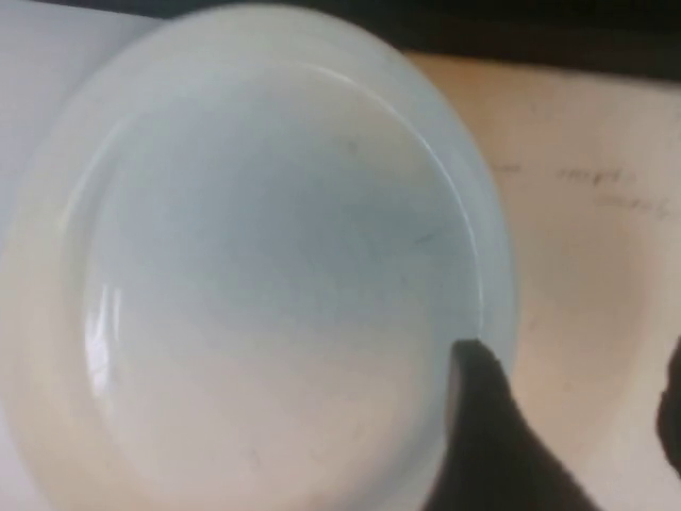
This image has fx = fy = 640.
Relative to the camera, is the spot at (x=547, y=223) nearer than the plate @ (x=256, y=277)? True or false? true
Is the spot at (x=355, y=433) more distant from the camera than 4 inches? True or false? true
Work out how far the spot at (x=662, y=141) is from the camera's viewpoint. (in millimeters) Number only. 176
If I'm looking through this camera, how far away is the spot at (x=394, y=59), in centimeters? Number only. 20.4
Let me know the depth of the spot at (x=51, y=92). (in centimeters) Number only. 27.3
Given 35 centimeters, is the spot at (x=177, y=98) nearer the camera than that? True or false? true
